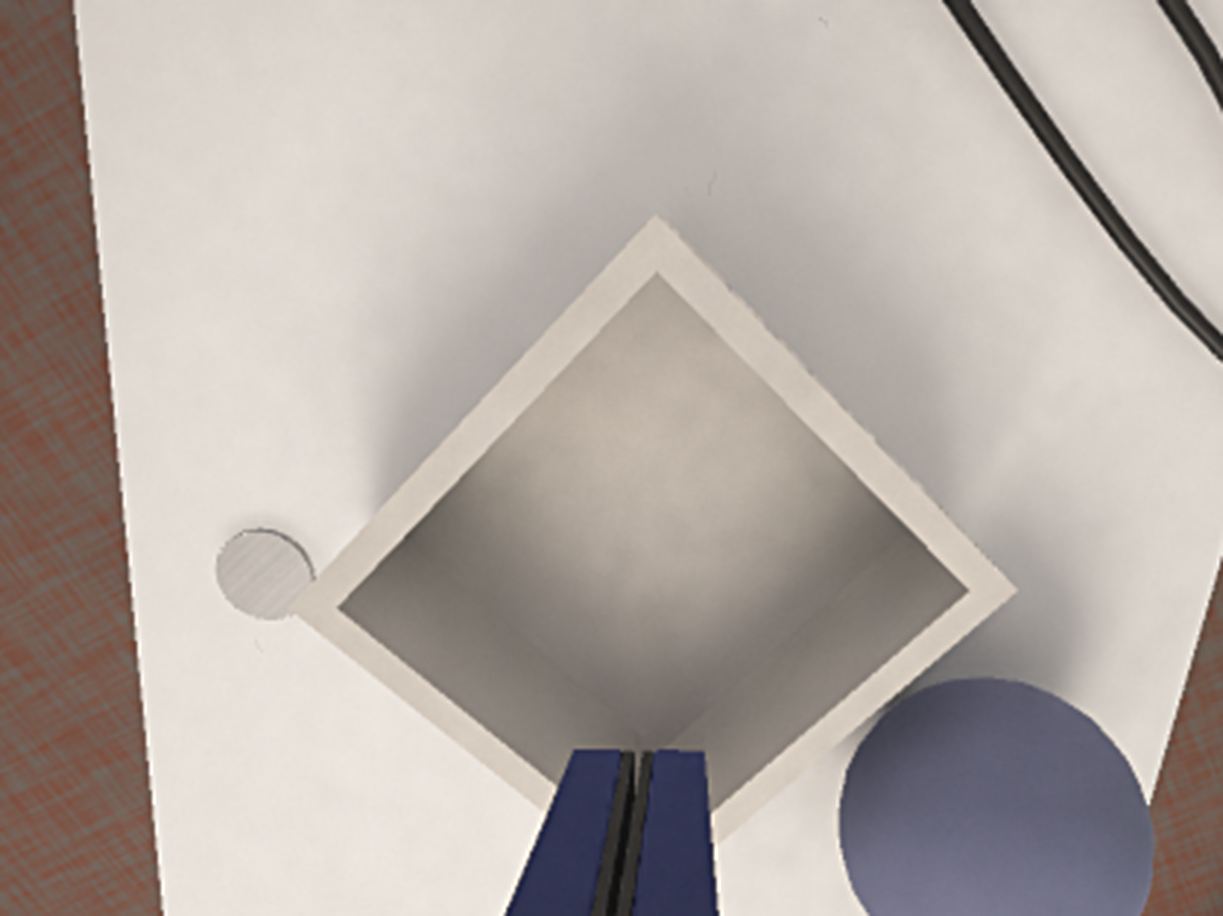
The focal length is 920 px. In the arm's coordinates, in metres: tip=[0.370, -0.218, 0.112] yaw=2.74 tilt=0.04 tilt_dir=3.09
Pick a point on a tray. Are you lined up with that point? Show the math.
Tray: pixel (656, 551)
Where the gripper would land: (665, 551)
Error right in the picture ≈ -0.002 m
Error up in the picture ≈ 0.000 m
Picture right, in the arm's axes = (cos(yaw), sin(yaw)) = (cos(2.74), sin(2.74)) = (-0.920, 0.391)
Picture up, in the arm's axes = (-sin(yaw), cos(yaw)) = (-0.391, -0.920)
Move = error right · picture right + error up · picture up = -0.002 · (-0.920, 0.391) + 0.000 · (-0.391, -0.920) = (0.002, -0.001) m
Target = tip + move = (0.370, -0.218) + (0.002, -0.001) = (0.372, -0.219) m
Length of the move = √(0.002² + (-0.001)²) = 0.002 m
Lined up (within 0.02 m)? 0.002 < 0.02, so yes
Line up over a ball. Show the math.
Ball: pixel (996, 835)
Where the gripper would land: (665, 551)
Error right in the picture ≈ 0.061 m
Error up in the picture ≈ -0.035 m
Picture right, in the arm's axes = (cos(yaw), sin(yaw)) = (cos(2.74), sin(2.74)) = (-0.920, 0.391)
Picture up, in the arm's axes = (-sin(yaw), cos(yaw)) = (-0.391, -0.920)
Move = error right · picture right + error up · picture up = 0.061 · (-0.920, 0.391) + (-0.035) · (-0.391, -0.920) = (-0.042, 0.056) m
Target = tip + move = (0.370, -0.218) + (-0.042, 0.056) = (0.328, -0.162) m
Length of the move = √((-0.042)² + 0.056²) = 0.070 m
Already lined up (within 0.02 m)? 0.070 ≥ 0.02, so no
